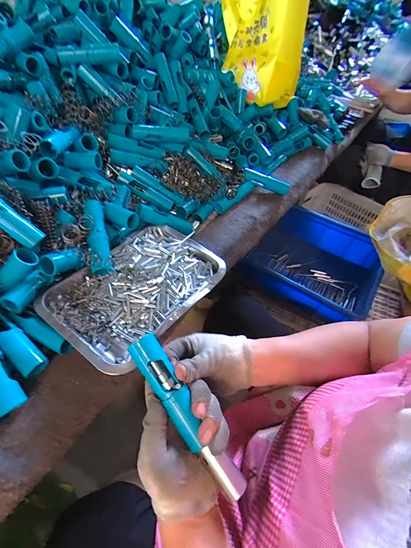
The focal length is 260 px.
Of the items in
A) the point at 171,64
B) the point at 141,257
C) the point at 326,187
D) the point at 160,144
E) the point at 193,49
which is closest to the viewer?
the point at 141,257

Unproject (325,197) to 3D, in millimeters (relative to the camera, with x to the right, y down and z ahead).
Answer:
(621, -396, 1344)

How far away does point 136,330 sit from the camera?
0.372 meters

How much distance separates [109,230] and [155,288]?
134 mm

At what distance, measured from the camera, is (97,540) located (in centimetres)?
37.7

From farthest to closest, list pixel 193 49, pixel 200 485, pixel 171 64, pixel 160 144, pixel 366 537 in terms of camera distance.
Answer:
pixel 193 49
pixel 171 64
pixel 160 144
pixel 200 485
pixel 366 537

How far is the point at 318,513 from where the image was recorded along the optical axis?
20.9 centimetres

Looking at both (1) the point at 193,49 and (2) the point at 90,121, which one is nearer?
(2) the point at 90,121

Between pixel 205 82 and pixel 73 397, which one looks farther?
pixel 205 82

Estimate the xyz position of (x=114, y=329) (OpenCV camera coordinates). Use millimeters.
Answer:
(-129, 79, 369)

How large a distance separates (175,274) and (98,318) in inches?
5.27

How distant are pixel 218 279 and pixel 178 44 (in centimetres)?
67.6

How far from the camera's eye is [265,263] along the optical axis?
3.060ft

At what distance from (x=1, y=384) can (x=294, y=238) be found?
34.46 inches

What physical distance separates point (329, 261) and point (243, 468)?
0.715m

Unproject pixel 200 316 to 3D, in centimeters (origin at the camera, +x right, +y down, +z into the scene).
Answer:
(-2.1, 17.5, 105.4)

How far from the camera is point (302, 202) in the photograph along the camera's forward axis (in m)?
1.371

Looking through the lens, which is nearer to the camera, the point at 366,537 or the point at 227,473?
the point at 366,537

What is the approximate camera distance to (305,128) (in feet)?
2.678

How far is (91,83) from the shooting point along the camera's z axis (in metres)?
0.560

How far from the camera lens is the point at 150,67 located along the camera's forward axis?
0.650 m

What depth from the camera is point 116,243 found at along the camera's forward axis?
451 mm

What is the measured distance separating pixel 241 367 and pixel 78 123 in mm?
548
